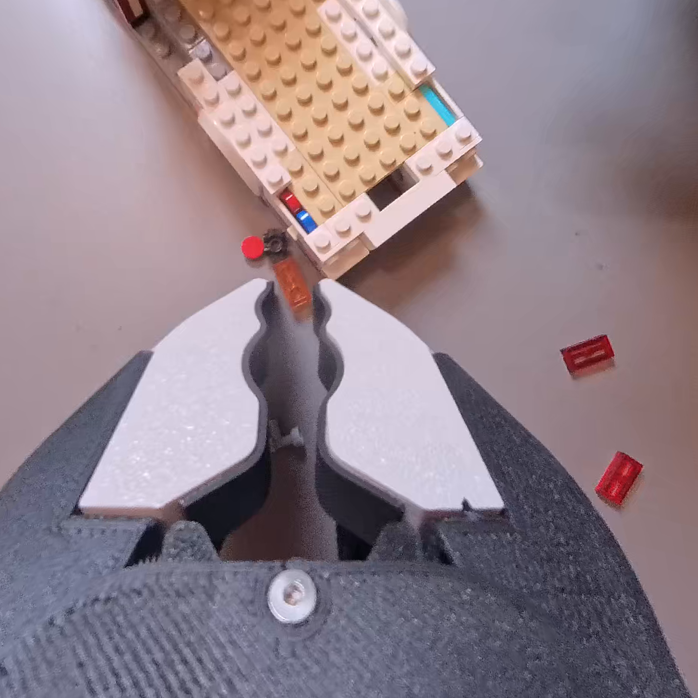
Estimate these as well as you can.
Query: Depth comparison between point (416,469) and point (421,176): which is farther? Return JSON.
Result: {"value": "point (421,176)"}
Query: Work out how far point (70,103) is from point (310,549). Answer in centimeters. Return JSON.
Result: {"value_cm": 18.0}
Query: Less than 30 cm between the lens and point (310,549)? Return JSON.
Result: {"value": true}
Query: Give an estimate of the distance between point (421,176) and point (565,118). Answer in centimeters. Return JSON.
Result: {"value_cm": 6.9}
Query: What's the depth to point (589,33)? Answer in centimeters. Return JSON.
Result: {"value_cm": 15.6}
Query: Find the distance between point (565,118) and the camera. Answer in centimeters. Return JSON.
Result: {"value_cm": 15.6}
